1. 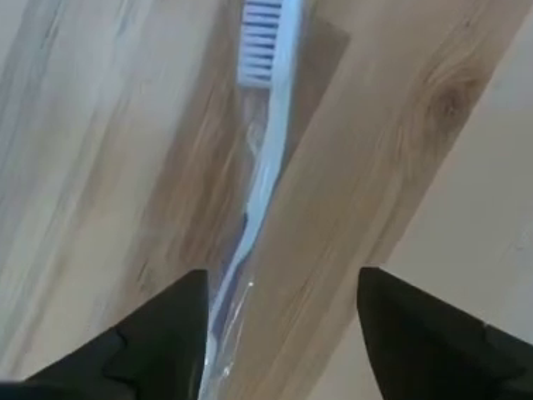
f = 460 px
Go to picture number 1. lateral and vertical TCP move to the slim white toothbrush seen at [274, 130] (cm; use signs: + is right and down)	[-0.2, -3.1]
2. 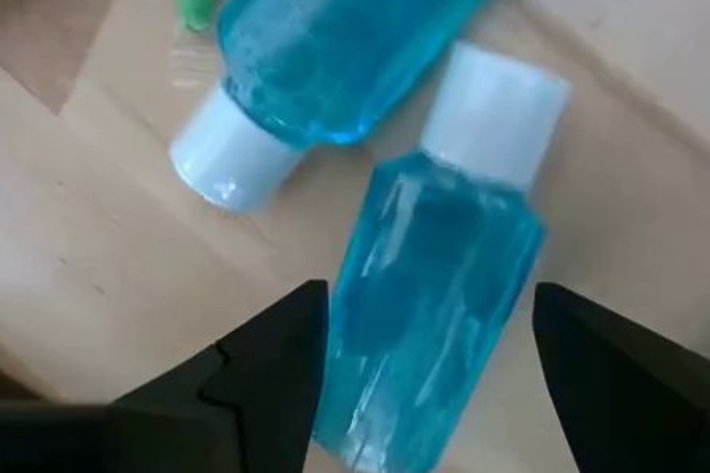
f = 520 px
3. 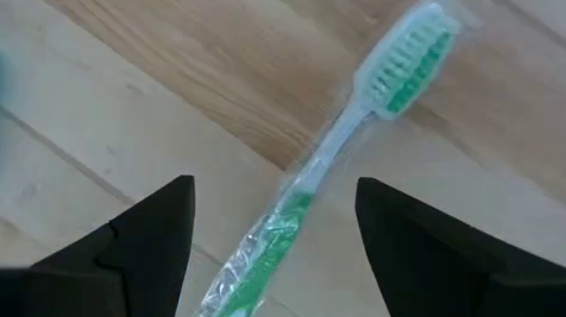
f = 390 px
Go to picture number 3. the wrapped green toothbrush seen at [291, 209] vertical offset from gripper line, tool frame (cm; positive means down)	+1.8
